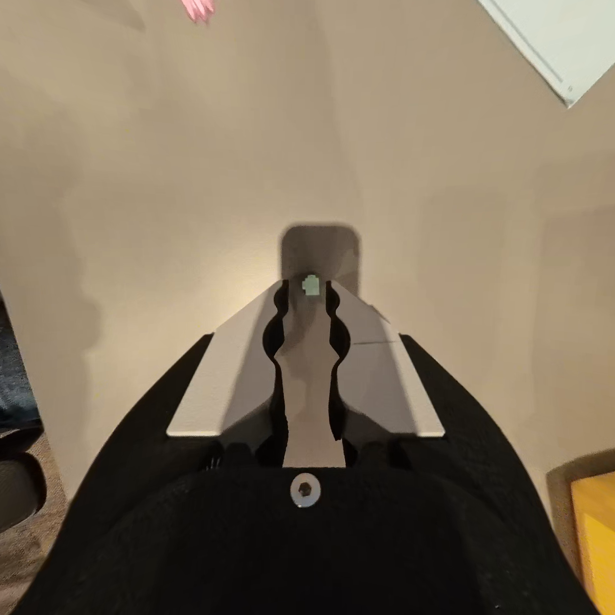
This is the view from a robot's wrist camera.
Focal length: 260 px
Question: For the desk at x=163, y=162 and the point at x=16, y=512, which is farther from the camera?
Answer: point at x=16, y=512

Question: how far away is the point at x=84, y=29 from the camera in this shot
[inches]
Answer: 5.7

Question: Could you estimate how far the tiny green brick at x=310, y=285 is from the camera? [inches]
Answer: 6.0

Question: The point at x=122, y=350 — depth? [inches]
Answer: 6.3

